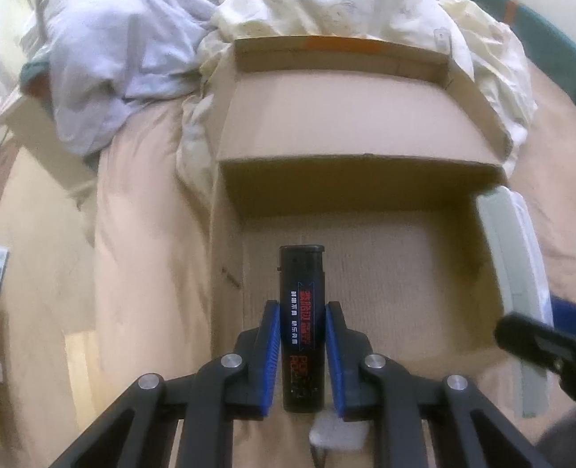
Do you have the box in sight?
Yes
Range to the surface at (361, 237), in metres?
~0.296 m
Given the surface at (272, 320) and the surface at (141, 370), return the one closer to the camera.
The surface at (272, 320)
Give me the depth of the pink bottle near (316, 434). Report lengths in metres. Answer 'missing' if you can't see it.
missing
